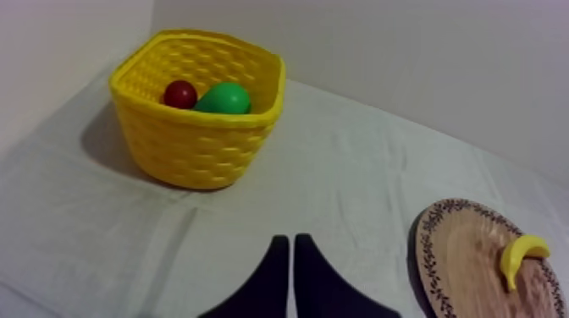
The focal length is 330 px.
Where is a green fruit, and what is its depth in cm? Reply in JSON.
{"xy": [223, 100], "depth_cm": 42.1}
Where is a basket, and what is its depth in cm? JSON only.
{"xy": [194, 147], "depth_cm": 31.4}
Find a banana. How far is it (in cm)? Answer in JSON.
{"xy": [528, 245], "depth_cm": 37.5}
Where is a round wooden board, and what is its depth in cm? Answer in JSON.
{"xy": [465, 233], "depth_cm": 40.2}
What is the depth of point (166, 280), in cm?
27.4
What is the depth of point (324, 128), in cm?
53.6
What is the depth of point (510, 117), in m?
0.600
